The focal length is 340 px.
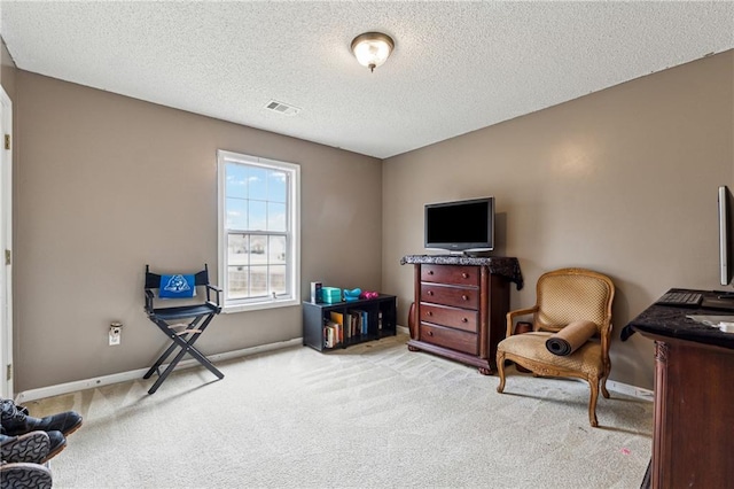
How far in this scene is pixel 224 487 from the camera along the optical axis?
1.67 meters

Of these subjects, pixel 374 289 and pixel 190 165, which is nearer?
pixel 190 165

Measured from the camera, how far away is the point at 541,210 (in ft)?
10.8

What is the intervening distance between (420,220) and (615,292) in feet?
7.42

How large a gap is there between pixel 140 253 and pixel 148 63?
1577mm

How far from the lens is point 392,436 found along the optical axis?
6.90ft

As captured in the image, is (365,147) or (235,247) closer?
(235,247)

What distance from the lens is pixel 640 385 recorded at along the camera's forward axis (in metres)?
2.65

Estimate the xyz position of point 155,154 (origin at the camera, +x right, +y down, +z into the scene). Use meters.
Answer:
(-1.96, -0.83, 3.12)

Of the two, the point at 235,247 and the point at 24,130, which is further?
the point at 235,247

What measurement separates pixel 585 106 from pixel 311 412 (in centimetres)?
340

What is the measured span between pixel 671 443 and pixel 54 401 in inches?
150

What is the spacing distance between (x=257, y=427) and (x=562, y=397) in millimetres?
2298

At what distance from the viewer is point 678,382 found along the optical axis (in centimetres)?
131

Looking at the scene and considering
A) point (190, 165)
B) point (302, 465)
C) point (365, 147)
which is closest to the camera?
point (302, 465)

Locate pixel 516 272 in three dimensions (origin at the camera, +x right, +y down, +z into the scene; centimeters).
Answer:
(150, 28, 339)

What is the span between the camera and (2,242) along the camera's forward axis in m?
2.23

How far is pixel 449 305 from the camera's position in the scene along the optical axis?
350 cm

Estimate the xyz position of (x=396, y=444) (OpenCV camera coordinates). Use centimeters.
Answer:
(17, 120, 202)

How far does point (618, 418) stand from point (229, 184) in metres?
3.94

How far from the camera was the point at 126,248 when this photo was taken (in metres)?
2.98

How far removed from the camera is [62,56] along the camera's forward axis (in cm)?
238

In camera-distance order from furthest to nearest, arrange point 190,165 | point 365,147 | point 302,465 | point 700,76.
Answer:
point 365,147, point 190,165, point 700,76, point 302,465
